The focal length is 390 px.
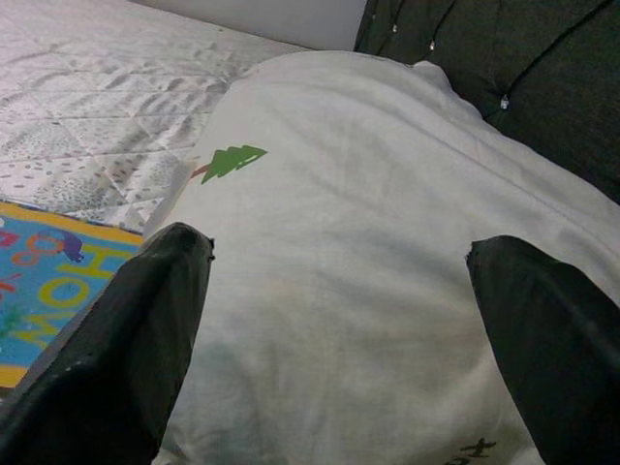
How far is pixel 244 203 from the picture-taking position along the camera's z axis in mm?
229

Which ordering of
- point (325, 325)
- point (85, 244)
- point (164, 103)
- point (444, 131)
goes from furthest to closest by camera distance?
point (164, 103) > point (85, 244) > point (444, 131) > point (325, 325)

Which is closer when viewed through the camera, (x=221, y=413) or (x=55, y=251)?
(x=221, y=413)

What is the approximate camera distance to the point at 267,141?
0.269 m

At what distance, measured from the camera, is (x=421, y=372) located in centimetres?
18.3

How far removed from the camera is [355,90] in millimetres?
312

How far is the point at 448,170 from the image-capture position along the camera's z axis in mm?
229

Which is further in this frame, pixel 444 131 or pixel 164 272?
pixel 444 131

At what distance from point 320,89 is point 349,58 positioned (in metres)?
0.106

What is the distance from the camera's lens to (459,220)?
203 mm

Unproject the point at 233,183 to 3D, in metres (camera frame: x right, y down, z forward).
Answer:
(-0.047, -0.028, 0.244)

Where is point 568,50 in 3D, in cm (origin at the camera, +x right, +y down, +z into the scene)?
(23.3, -16.1, 35.9)

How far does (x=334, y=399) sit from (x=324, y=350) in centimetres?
2.3

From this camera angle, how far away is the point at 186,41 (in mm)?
1016

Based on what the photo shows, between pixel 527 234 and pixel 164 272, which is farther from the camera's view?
pixel 527 234

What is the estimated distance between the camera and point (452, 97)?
360 millimetres

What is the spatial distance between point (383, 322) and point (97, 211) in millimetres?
329

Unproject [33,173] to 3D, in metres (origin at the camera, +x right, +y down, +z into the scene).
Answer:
(-0.290, -0.058, 0.415)

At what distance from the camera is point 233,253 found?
0.683ft

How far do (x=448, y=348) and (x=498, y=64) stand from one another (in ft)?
1.320

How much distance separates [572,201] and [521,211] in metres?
0.043

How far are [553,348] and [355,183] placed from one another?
0.536ft

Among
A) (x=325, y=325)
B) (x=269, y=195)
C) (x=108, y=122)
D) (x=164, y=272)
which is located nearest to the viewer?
(x=164, y=272)
